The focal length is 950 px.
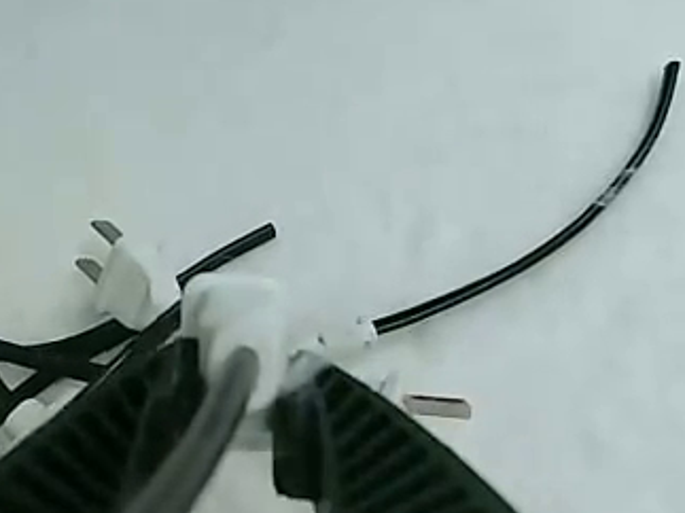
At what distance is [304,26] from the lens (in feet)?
1.077

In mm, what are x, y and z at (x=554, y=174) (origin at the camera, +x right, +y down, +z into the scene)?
(60, -23, 275)

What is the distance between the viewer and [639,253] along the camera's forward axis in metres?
0.255

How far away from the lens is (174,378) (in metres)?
0.122

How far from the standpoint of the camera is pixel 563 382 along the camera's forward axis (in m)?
0.236

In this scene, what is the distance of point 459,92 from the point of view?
299mm

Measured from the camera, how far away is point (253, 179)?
289mm

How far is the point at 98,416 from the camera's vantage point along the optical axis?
0.112 metres

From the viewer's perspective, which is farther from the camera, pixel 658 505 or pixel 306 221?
pixel 306 221

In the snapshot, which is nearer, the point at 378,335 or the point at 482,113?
the point at 378,335

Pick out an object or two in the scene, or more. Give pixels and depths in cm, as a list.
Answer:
- white plug (232, 314): 13.2 cm

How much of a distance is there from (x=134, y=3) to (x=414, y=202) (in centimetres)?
14.7

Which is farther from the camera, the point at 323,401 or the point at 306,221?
the point at 306,221

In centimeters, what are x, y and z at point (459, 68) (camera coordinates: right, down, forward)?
(3.7, -6.0, 30.5)

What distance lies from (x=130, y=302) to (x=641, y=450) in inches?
5.01

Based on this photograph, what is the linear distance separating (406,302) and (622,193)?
6.8cm

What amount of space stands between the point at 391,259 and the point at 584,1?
0.388ft

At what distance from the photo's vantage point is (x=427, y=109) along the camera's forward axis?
296 mm
